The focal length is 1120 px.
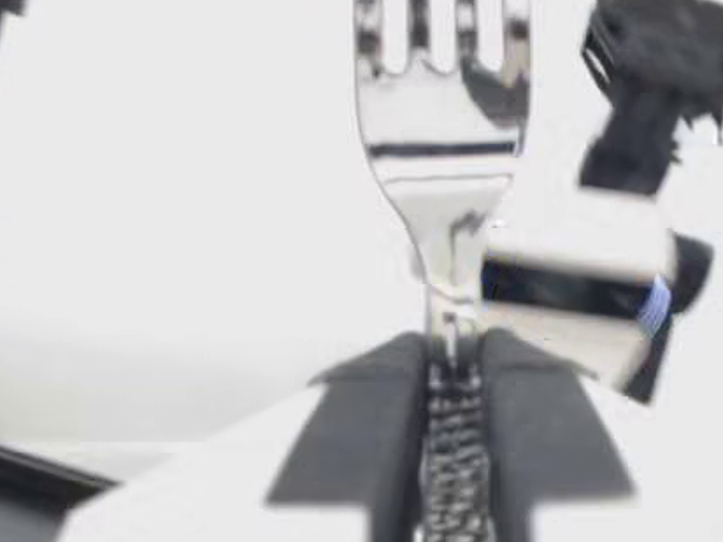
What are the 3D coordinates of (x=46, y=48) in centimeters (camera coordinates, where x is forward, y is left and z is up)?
(86.5, 23.3, 16.6)

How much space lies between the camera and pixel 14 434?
0.932 m

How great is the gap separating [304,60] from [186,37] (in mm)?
89

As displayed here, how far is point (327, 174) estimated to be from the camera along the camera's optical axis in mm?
883

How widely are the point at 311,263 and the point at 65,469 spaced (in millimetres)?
240

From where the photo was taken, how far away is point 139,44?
86.3cm

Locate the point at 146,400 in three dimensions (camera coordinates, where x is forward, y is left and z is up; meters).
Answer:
(0.929, 0.174, -0.106)

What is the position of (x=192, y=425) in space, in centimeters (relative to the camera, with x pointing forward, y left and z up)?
(93.2, 13.8, -12.7)

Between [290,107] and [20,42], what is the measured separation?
0.203 metres

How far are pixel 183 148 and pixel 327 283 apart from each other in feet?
0.501

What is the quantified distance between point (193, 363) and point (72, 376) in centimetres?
9.7

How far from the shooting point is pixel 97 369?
92.3 cm

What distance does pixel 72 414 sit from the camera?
3.050 ft

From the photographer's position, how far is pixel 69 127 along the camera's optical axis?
2.879 ft

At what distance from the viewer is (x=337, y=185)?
885 millimetres

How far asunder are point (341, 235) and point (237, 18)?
0.183 m

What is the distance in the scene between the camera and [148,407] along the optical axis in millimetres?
930

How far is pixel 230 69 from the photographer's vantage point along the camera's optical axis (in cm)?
86.6
